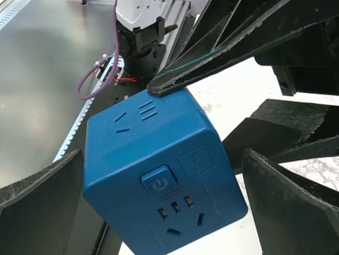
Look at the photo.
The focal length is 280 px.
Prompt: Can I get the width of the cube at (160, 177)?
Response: 0.059 m

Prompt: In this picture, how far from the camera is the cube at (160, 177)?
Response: 0.111 m

